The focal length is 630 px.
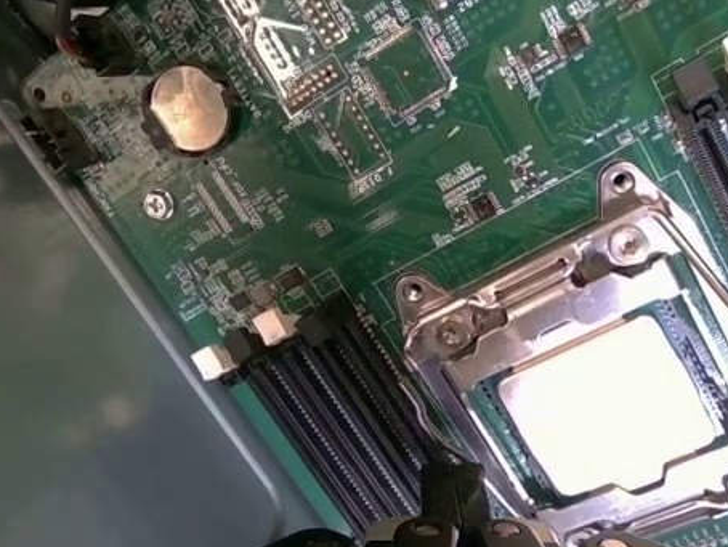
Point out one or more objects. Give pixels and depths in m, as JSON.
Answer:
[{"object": "cpu", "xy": [613, 403], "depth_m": 0.149}, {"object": "coin battery", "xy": [191, 111], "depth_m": 0.154}]

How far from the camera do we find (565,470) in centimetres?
15.7

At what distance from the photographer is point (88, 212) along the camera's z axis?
171mm

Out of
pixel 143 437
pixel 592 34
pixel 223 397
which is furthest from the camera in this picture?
pixel 223 397

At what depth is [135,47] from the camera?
158 mm

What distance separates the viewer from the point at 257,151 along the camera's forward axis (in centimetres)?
15.9

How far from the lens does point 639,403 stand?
0.483ft

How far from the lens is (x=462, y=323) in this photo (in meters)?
0.15

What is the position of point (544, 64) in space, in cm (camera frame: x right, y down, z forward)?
(4.0, -4.6, 13.7)

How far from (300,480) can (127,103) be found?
0.373 ft

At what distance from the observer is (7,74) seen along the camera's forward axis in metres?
0.17

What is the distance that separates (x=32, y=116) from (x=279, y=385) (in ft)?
0.30

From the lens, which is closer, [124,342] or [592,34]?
[592,34]

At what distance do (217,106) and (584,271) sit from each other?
0.10 m

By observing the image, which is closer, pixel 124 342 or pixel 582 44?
pixel 582 44

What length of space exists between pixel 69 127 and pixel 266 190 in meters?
0.05

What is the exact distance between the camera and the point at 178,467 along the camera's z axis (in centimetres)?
16.0

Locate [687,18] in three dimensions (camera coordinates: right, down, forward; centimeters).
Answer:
(6.7, -5.3, 12.8)
